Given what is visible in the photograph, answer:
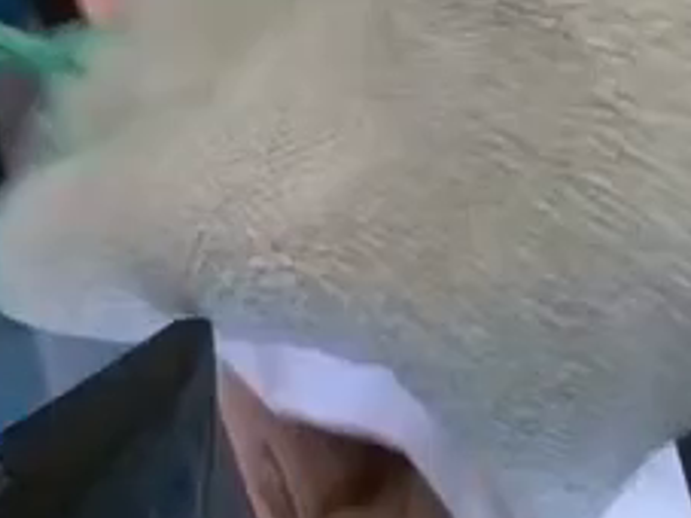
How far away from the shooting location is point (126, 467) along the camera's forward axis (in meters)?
0.076

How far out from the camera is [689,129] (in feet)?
0.296

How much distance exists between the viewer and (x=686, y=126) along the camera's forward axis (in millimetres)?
90

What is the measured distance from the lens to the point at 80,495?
68 millimetres

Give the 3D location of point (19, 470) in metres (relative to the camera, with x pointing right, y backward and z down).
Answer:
(-0.023, -0.071, 0.015)

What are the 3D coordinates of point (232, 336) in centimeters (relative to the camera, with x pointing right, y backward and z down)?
(-1.3, -11.8, 0.9)

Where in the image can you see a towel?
[555,373]

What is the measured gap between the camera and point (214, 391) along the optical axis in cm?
10.4

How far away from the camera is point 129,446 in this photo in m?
0.077

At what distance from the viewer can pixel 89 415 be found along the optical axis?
0.263ft

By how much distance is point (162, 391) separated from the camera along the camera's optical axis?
8.6cm
